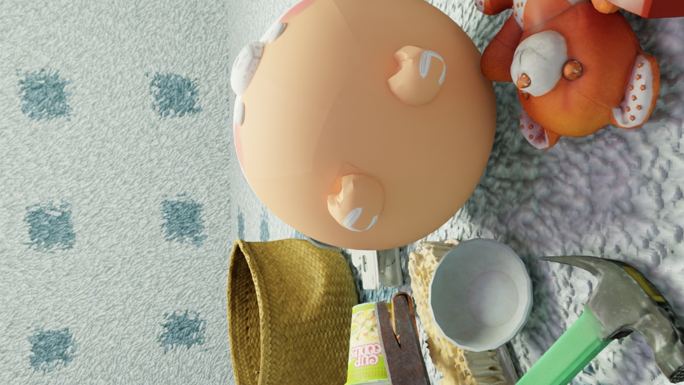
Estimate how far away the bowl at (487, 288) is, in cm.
56.5
